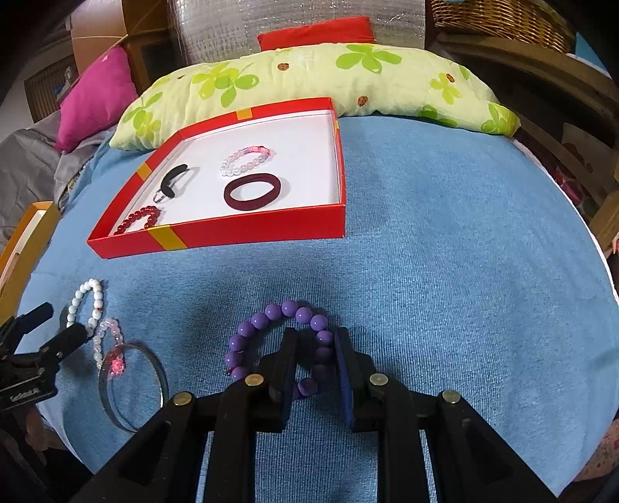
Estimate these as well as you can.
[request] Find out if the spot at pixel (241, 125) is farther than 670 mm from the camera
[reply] no
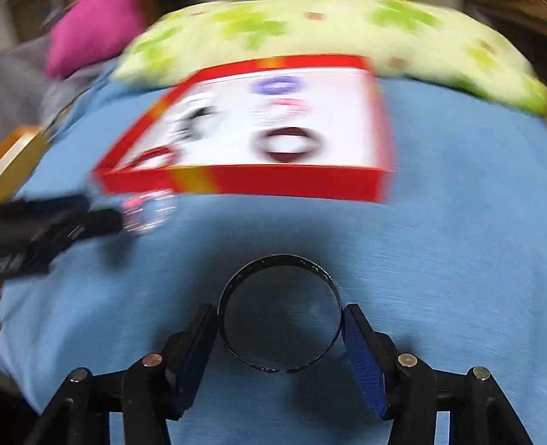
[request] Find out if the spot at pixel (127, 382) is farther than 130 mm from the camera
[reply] no
